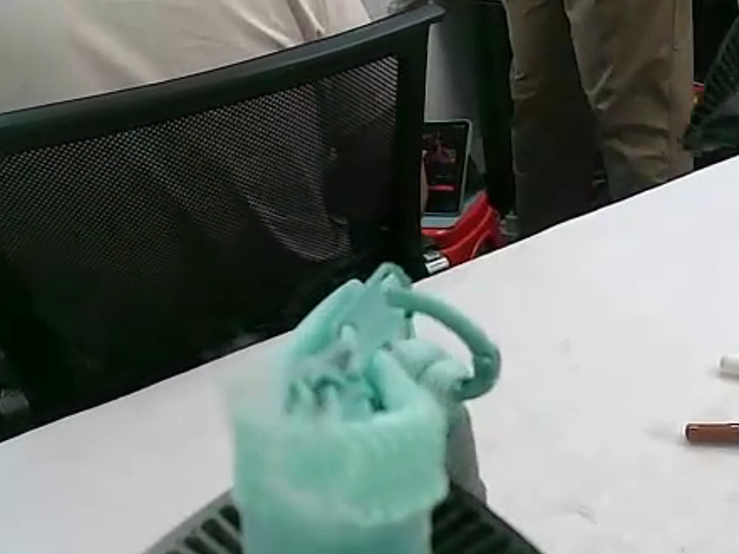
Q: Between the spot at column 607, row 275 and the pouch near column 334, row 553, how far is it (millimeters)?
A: 508 millimetres
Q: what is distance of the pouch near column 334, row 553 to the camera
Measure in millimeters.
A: 85 millimetres
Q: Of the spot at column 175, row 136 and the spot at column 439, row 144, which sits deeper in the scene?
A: The spot at column 439, row 144
